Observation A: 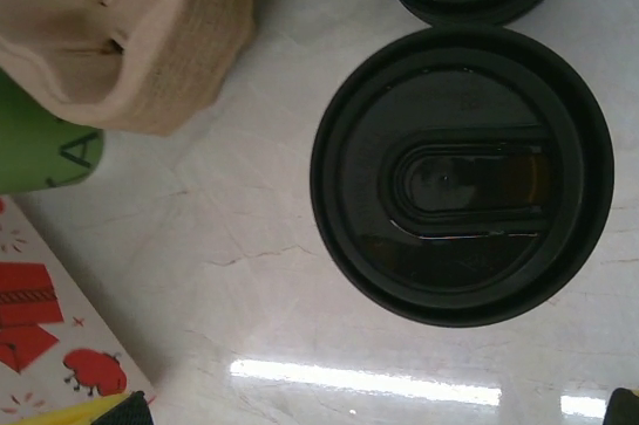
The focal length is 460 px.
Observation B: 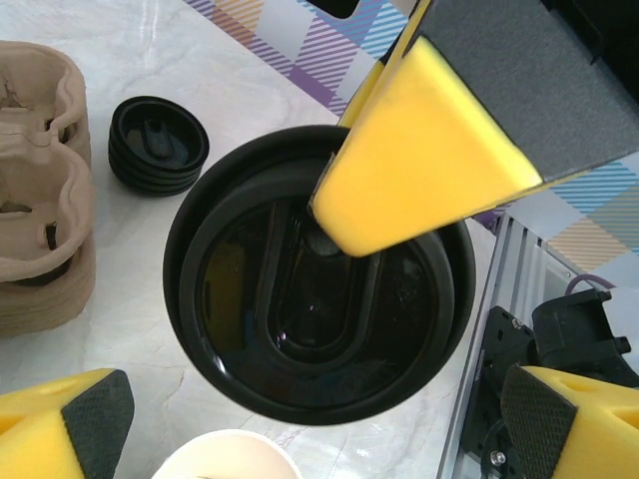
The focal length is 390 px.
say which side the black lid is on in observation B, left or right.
left
